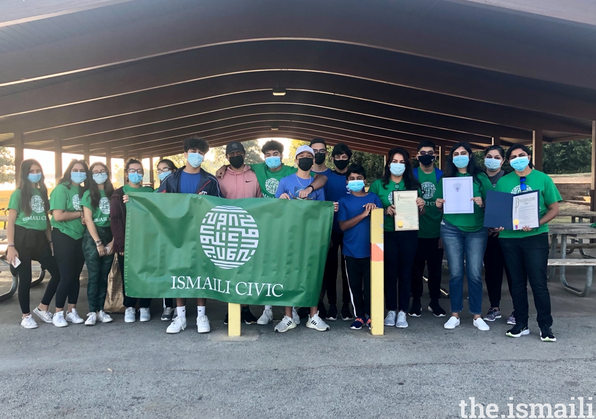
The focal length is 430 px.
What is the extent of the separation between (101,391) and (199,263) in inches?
59.2

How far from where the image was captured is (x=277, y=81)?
33.5ft

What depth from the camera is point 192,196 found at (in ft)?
14.1

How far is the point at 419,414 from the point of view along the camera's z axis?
9.51 feet

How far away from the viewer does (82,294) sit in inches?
247

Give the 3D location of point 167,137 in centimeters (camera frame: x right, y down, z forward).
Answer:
(-537, -296, 1728)

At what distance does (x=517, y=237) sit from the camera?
429cm

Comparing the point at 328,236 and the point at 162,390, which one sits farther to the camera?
the point at 328,236

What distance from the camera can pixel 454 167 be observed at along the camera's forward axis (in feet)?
15.3

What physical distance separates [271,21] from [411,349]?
486cm

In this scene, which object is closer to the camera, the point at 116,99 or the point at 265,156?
the point at 265,156

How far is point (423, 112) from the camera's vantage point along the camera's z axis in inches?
501

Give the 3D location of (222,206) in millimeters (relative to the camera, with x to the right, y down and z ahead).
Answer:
(-762, -28, 4278)

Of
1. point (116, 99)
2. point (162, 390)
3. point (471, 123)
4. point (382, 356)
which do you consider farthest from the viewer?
point (471, 123)

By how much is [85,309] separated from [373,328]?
12.0 ft

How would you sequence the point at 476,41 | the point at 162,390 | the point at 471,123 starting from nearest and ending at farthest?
the point at 162,390 < the point at 476,41 < the point at 471,123

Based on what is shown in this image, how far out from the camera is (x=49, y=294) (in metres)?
4.69

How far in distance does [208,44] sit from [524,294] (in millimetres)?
5200

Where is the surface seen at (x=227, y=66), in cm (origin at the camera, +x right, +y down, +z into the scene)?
(-134, -272, 798)

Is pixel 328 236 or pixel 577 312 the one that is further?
pixel 577 312

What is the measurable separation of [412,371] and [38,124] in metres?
11.5

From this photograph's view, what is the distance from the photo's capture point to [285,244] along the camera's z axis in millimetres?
4303

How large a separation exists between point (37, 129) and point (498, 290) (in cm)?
1167
